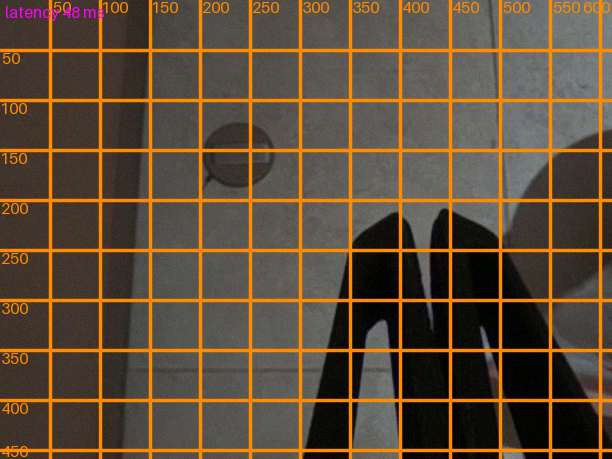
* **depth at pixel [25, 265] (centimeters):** 47
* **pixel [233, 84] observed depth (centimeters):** 80
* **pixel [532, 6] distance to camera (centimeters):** 86
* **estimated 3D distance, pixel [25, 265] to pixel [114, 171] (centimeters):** 21
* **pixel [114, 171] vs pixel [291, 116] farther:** pixel [291, 116]
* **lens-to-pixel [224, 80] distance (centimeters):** 81
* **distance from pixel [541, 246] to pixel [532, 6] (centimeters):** 25
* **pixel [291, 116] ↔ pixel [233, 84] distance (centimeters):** 6
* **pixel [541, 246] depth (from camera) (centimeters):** 75
